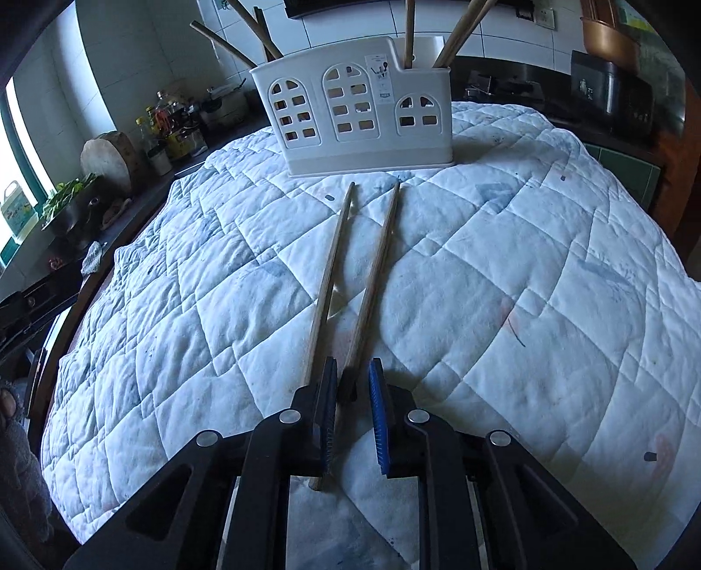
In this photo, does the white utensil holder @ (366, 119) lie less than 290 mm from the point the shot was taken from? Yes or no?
yes
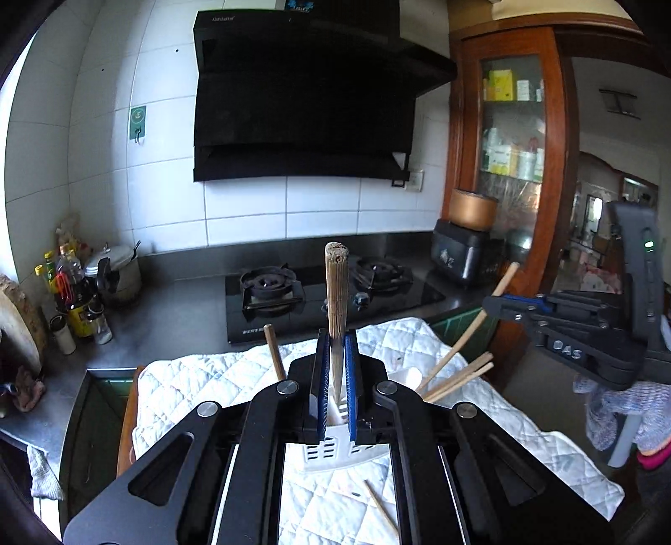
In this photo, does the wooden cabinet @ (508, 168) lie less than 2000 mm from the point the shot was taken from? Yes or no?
yes
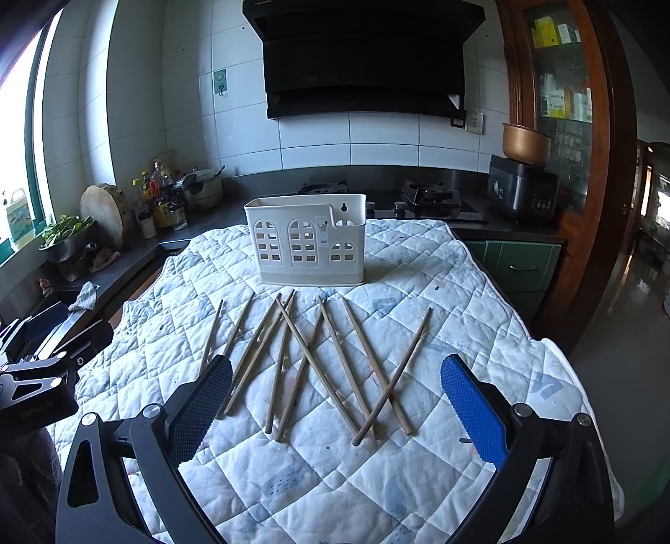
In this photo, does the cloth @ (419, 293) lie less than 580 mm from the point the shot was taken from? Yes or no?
yes
